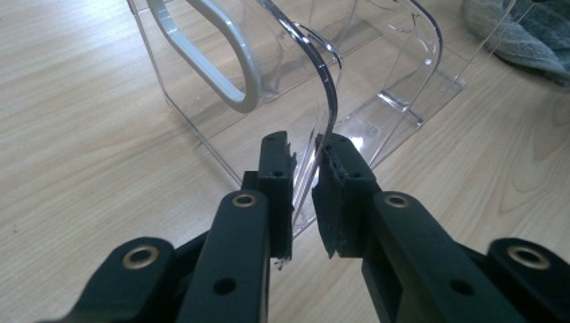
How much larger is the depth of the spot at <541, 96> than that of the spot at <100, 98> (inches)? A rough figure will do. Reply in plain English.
My estimate is 2 inches.
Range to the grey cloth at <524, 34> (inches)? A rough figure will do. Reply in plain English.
Estimated at 11 inches.
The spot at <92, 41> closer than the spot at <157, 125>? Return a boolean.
False
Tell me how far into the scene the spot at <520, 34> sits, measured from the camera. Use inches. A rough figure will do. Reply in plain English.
Roughly 11 inches from the viewpoint.
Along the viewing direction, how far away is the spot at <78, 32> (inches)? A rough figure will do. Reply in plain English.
11 inches, roughly.
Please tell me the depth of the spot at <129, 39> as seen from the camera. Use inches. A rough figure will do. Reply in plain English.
The camera is 11 inches from the spot at <129, 39>.
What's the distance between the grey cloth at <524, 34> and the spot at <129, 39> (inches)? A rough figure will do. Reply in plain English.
roughly 15 inches
